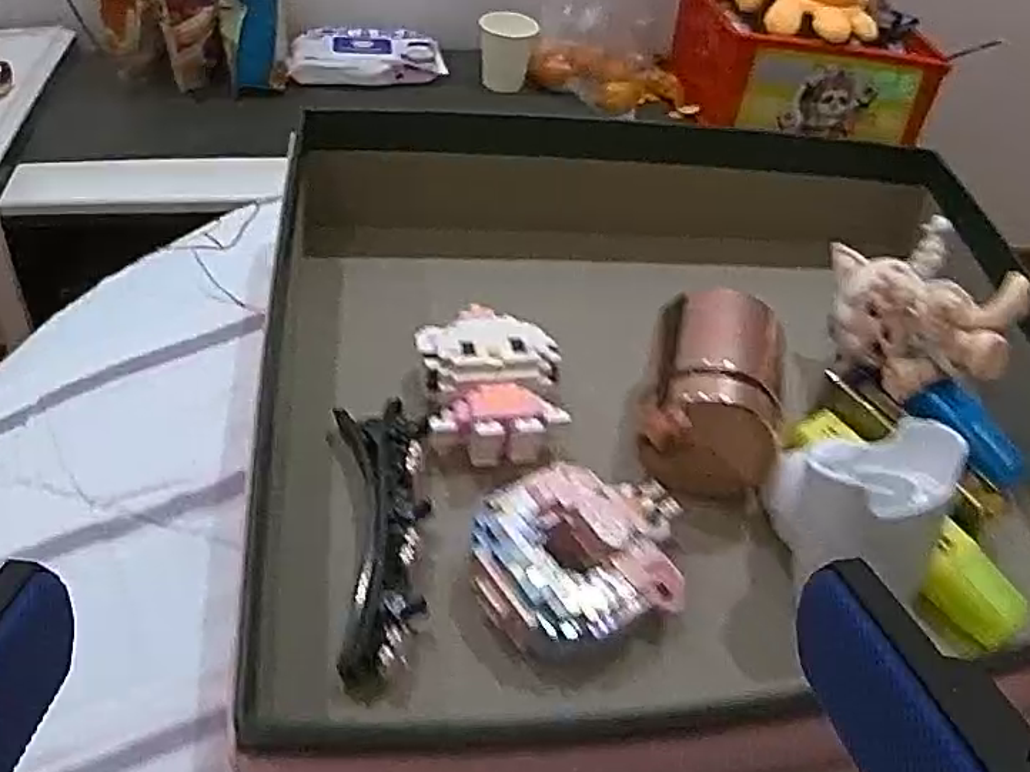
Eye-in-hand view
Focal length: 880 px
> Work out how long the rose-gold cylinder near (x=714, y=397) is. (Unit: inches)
2.8 inches or so.
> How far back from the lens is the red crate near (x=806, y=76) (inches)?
It's roughly 39.0 inches from the lens.
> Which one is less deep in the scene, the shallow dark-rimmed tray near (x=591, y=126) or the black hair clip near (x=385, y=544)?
The black hair clip, I think.
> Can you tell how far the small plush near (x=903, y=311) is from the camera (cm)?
Depth: 27.0 centimeters.
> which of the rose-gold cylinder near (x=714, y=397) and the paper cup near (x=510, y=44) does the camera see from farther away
The paper cup is the more distant one.
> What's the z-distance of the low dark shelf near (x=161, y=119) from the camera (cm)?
I'd say 101.5 centimeters.
